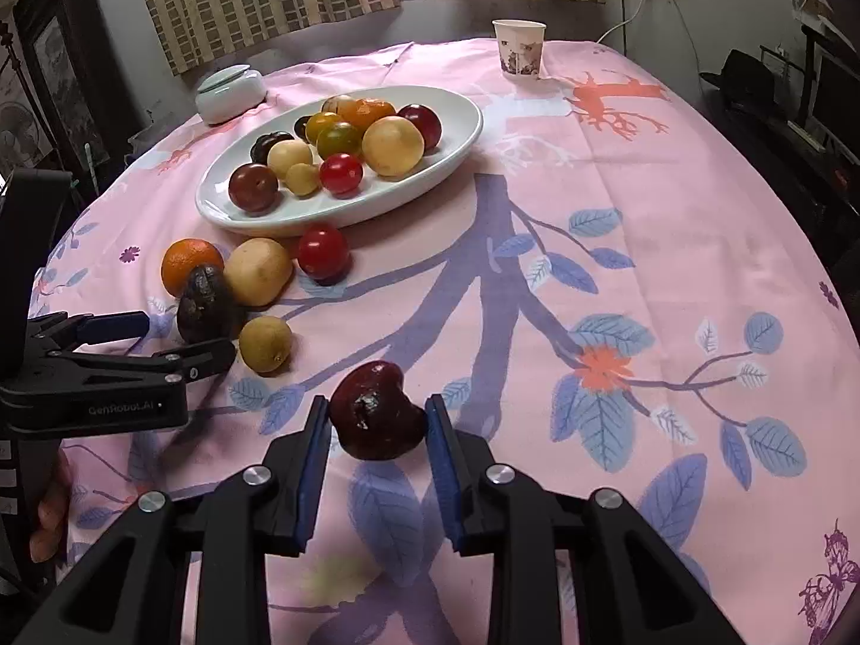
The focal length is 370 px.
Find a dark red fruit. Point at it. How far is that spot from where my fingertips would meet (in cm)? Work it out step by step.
Where the fingertips would meet: at (383, 415), depth ~ 12.9 cm
Dark red fruit: at (376, 419), depth ~ 10.9 cm
Ahead = object depth - fingertip depth = 10.9 - 12.9 = -2.0 cm
Right of the fingertips ~ -0.2 cm
Down from the fingertips ~ -0.4 cm
Total distance = sqrt(ahead**2 + right**2 + down**2) = sqrt((-2.0)**2 + (-0.2)**2 + (-0.4)**2) = 2.0 cm
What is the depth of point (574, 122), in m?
0.279
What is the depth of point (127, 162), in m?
1.186
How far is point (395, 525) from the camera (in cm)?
12.0
